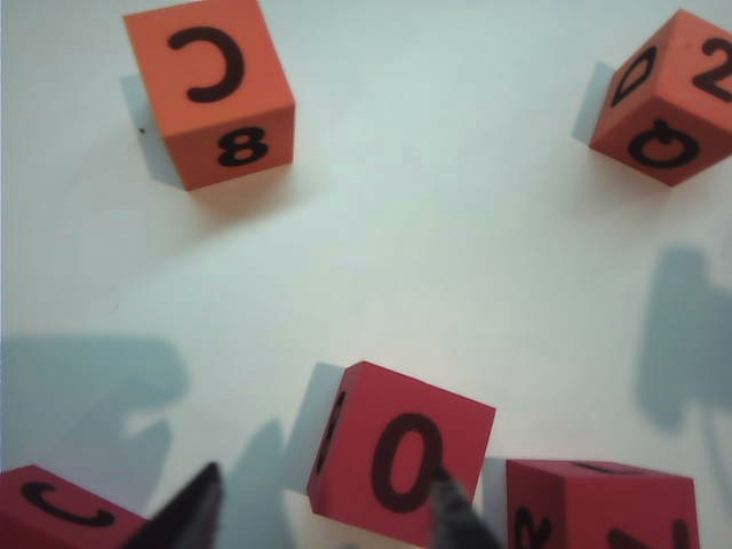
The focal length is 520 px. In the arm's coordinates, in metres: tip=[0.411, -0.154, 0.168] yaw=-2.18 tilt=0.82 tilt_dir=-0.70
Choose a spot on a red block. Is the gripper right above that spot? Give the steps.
Red block: pixel (565, 503)
Going straight down, the gripper lands at: (320, 464)
Offset right in the picture: about 0.084 m
Offset up in the picture: about -0.011 m
Picture right, in the arm's axes = (cos(yaw), sin(yaw)) = (cos(-2.18), sin(-2.18)) = (-0.572, -0.820)
Picture up, in the arm's axes = (-sin(yaw), cos(yaw)) = (0.820, -0.572)
Move = offset right * picture right + offset up * picture up = 0.084 * (-0.572, -0.820) + (-0.011) * (0.820, -0.572) = (-0.057, -0.063) m
New position = tip + move = (0.411, -0.154) + (-0.057, -0.063) = (0.354, -0.217) m
Distance to move = sqrt((-0.057)^2 + (-0.063)^2) = 0.085 m
Lined up (within 0.02 m)? 0.085 >= 0.02, so no
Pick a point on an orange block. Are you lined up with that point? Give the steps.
Orange block: pixel (220, 94)
Going straight down, the gripper lands at: (320, 464)
Offset right in the picture: about -0.045 m
Offset up in the picture: about 0.127 m
Picture right, in the arm's axes = (cos(yaw), sin(yaw)) = (cos(-2.18), sin(-2.18)) = (-0.572, -0.820)
Picture up, in the arm's axes = (-sin(yaw), cos(yaw)) = (0.820, -0.572)
Move = offset right * picture right + offset up * picture up = -0.045 * (-0.572, -0.820) + 0.127 * (0.820, -0.572) = (0.130, -0.036) m
New position = tip + move = (0.411, -0.154) + (0.130, -0.036) = (0.541, -0.190) m
Distance to move = sqrt(0.130^2 + (-0.036)^2) = 0.135 m
Lined up (within 0.02 m)? 0.135 >= 0.02, so no
